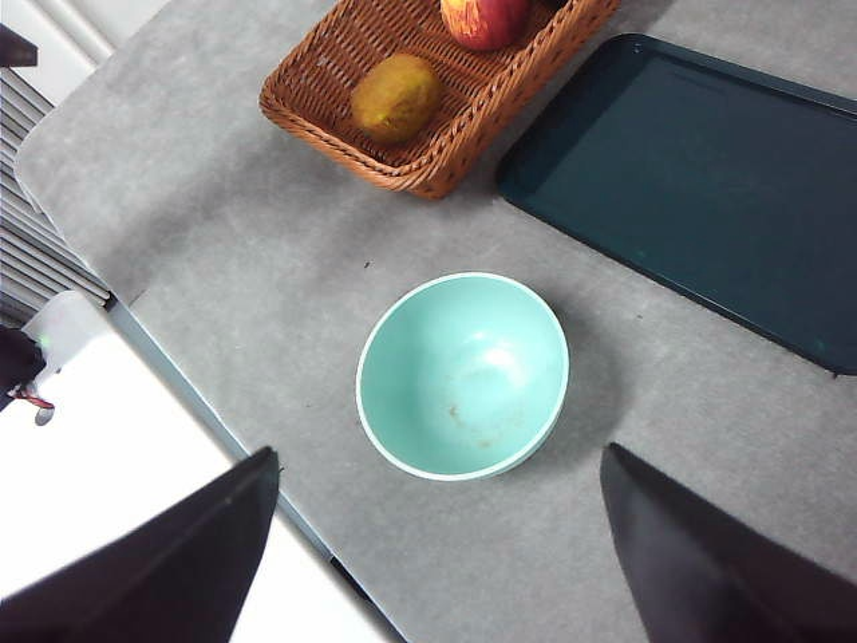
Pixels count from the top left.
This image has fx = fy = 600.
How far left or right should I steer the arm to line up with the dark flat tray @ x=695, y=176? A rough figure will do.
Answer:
Around 16 cm to the right.
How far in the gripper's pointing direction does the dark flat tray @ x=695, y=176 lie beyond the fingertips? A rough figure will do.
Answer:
About 29 cm.
